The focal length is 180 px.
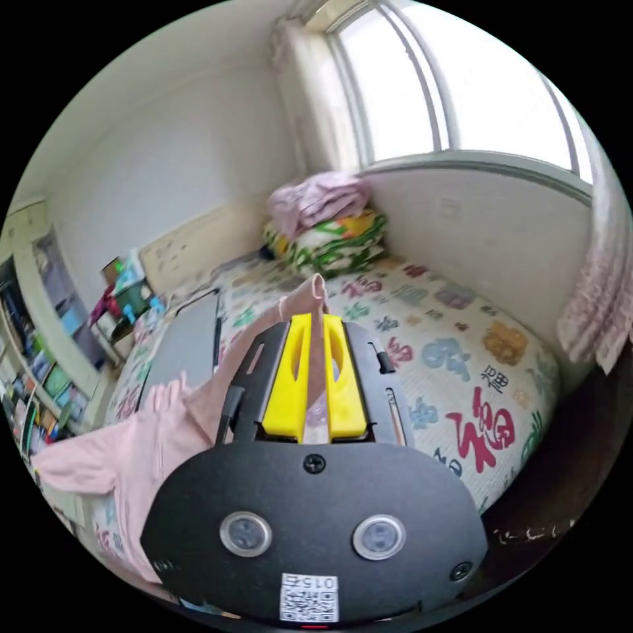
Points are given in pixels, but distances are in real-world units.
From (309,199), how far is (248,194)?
1.86 metres

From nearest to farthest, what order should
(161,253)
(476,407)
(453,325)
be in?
1. (476,407)
2. (453,325)
3. (161,253)

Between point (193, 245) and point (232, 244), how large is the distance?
68.4 centimetres

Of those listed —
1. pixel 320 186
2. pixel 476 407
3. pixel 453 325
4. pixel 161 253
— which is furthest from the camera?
pixel 161 253

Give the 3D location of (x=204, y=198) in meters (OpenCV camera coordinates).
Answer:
(-1.855, -2.059, 2.282)

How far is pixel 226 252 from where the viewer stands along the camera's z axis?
2.81m

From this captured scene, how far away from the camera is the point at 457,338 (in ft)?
2.88

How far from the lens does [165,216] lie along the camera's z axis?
2151 mm

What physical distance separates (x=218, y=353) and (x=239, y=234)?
242.2 cm

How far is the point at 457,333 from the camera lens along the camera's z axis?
90.2cm

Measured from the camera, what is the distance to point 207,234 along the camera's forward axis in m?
2.57

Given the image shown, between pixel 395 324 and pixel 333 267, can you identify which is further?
pixel 333 267

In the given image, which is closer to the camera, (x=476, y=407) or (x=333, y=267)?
(x=476, y=407)

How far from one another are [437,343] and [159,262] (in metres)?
3.90

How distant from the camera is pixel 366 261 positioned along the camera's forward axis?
174.5cm

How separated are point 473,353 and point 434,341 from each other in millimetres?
230

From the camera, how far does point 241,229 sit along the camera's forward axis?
9.017 feet

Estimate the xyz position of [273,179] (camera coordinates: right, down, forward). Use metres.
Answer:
(-0.743, -2.432, 2.491)

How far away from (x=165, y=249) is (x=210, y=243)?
845 millimetres

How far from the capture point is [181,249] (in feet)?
8.19

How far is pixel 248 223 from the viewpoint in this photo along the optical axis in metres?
2.74

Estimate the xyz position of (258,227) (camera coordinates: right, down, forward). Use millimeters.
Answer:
(-1016, -1667, 2818)

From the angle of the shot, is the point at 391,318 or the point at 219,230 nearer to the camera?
the point at 391,318
